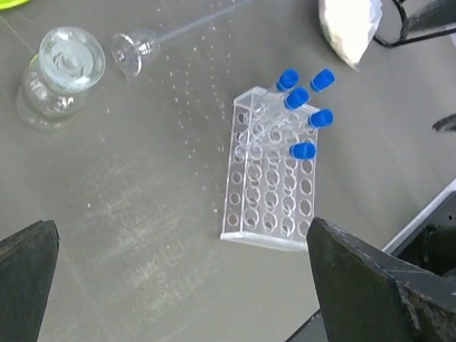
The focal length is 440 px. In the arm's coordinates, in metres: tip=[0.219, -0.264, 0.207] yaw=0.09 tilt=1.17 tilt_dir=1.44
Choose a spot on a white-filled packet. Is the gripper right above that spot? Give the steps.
White-filled packet: pixel (345, 11)
Spot straight below the gripper: (64, 260)
Offset right in the image ≈ 0.263 m
Offset up in the image ≈ 0.256 m
Image right, in the arm's axes = (cos(yaw), sin(yaw)) = (cos(0.09), sin(0.09)) = (0.996, 0.090)
Image up, in the arm's axes = (-sin(yaw), cos(yaw)) = (-0.090, 0.996)
Move = offset right * image right + offset up * image up = 0.263 * (0.996, 0.090) + 0.256 * (-0.090, 0.996) = (0.239, 0.279) m
Target = tip + move = (0.219, -0.264) + (0.239, 0.279) = (0.458, 0.015) m
Distance to move = sqrt(0.239^2 + 0.279^2) = 0.367 m
Lined up (within 0.02 m)? 0.367 >= 0.02, so no
